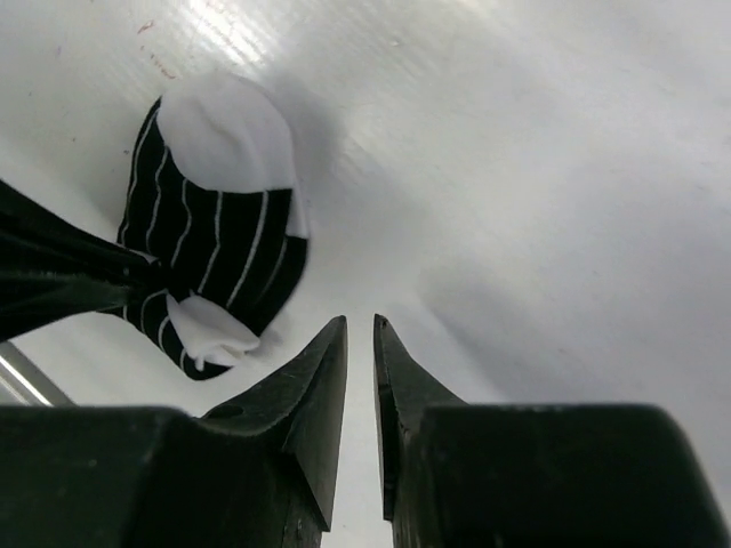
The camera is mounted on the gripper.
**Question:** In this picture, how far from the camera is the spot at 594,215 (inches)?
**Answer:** Estimated at 6.0 in.

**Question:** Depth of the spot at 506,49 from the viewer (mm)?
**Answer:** Depth: 145 mm.

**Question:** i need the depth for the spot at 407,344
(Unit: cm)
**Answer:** 19.3 cm.

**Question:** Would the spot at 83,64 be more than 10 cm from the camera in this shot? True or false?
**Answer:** true

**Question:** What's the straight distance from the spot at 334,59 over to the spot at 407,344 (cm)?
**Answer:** I get 11.6 cm.

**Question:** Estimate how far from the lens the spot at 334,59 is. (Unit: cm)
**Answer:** 16.3 cm or so.

